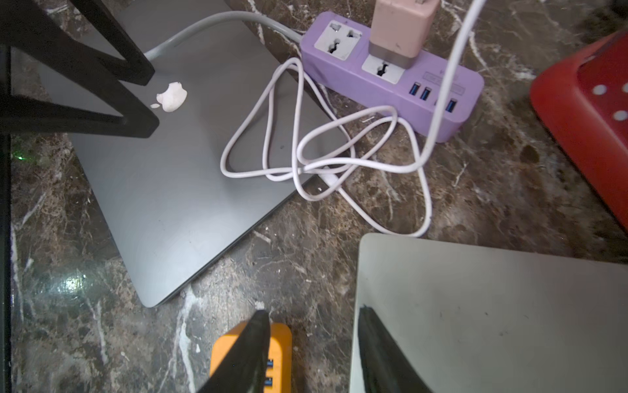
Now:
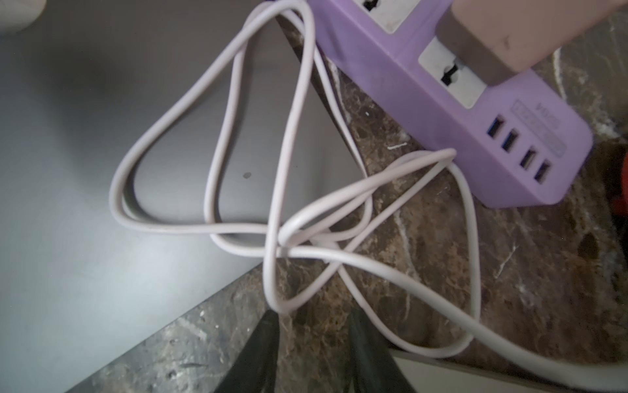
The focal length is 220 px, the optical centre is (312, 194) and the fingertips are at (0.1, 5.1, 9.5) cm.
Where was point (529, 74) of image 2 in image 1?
[430, 56]
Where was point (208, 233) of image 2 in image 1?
[265, 174]
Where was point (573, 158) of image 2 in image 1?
[471, 93]
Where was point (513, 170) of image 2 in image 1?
[430, 108]
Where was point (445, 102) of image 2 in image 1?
[381, 84]
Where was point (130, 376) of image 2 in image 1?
[233, 265]
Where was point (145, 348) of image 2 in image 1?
[239, 249]
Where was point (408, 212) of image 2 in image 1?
[381, 155]
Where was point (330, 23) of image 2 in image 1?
[315, 66]
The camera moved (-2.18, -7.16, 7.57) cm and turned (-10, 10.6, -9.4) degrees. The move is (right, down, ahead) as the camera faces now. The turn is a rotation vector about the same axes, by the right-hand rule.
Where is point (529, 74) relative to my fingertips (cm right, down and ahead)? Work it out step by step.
Same point in image 1: (430, 56)
Lens distortion: small
With the camera's turn undone = (430, 56) rotated by (10, -10.6, 9.4) degrees = (417, 32)
Parallax in x = 417 − 529 = -112 px
Pixels from centre = 417 − 312 = 105 px
Depth = (focal length × move right − pixels from centre × move ahead) / parallax = (220 × (-2.18) − 105 × 7.57) / (-112) = (-479.6 − 794.85) / (-112) = -1274.45 / (-112) = 11.4 cm
Right of the camera ≈ 11.3 cm
Down from the camera ≈ -5.8 cm
From the fingertips = (right, down, depth) − fingertips = (11.3, -5.8, 11.4) − (0.1, 5.1, 9.5) = (11.2, -10.9, 1.9) cm
Between the fingers? no
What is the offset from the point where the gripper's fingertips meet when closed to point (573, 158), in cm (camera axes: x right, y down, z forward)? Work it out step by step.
Same point in image 1: (471, 93)
Lens distortion: small
With the camera's turn undone = (471, 93) rotated by (10, -10.6, 9.4) degrees = (442, 82)
Parallax in x = 442 − 573 = -131 px
Pixels from centre = 442 − 312 = 130 px
Depth = (focal length × move right − pixels from centre × move ahead) / parallax = (220 × (-2.18) − 130 × 7.57) / (-131) = (-479.6 − 984.1) / (-131) = -1463.7 / (-131) = 11.2 cm
Right of the camera = (x − centre x) × depth / focal length = (573 − 312) × 11.2 / 220 = 13.3 cm
Down from the camera = (y − centre y) × depth / focal length = (158 − 194) × 11.2 / 220 = -1.8 cm
From the fingertips = (right, down, depth) − fingertips = (13.3, -1.8, 11.2) − (0.1, 5.1, 9.5) = (13.2, -6.9, 1.7) cm
Between the fingers? no
